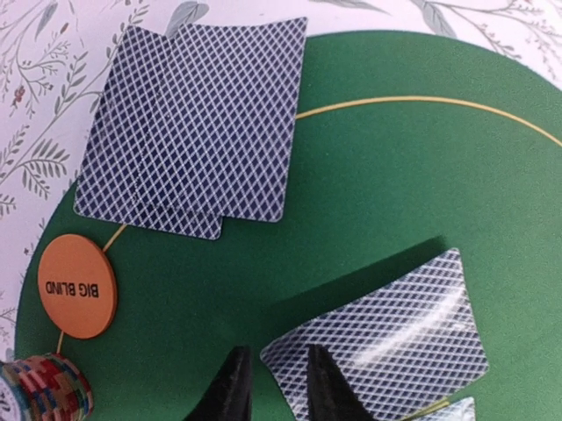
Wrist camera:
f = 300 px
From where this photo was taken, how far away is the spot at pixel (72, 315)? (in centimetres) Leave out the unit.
10.9
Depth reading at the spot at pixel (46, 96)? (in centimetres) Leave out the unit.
12.7
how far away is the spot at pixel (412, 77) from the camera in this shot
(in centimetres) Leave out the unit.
11.4
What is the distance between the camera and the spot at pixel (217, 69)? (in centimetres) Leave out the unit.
11.5
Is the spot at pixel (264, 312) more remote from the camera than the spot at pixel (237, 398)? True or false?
True
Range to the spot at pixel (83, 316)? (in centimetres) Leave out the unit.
10.9
